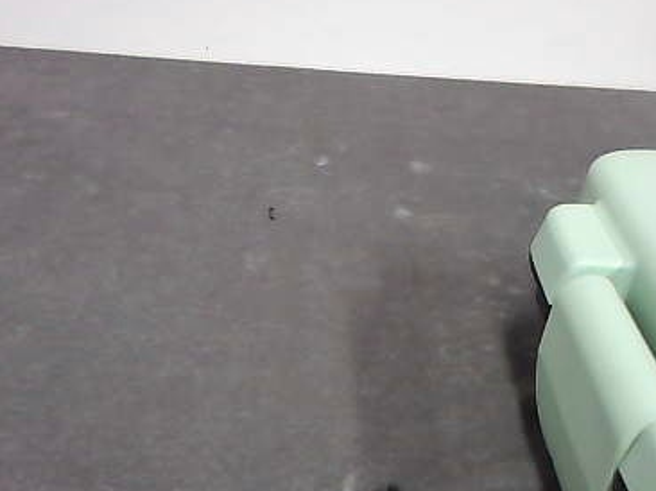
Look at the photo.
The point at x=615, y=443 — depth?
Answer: 0.219 metres.
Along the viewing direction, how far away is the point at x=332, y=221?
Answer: 0.460 metres.
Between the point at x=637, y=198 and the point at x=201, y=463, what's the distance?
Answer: 0.186 metres.
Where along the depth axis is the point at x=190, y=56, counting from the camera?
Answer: 0.689 metres.
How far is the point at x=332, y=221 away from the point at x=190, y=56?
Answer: 0.291 metres.
